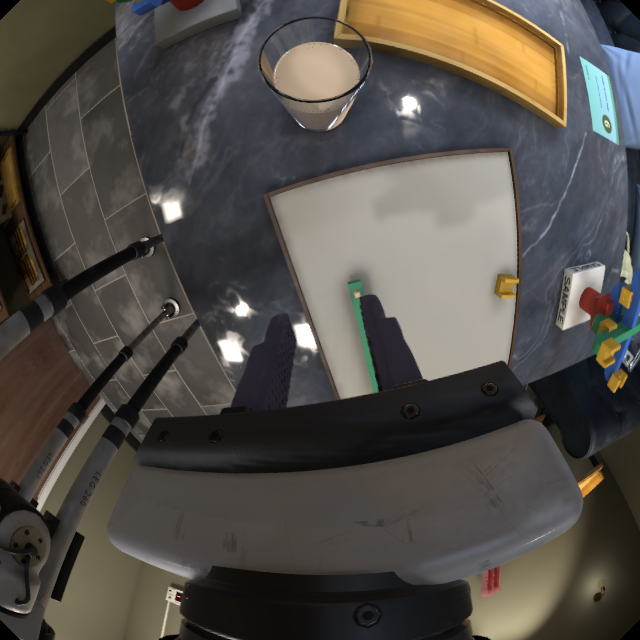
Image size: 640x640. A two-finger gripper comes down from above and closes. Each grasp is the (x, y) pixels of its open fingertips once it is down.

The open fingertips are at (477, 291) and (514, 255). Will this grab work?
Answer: No

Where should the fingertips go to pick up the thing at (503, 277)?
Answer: [[491, 284], [515, 285]]

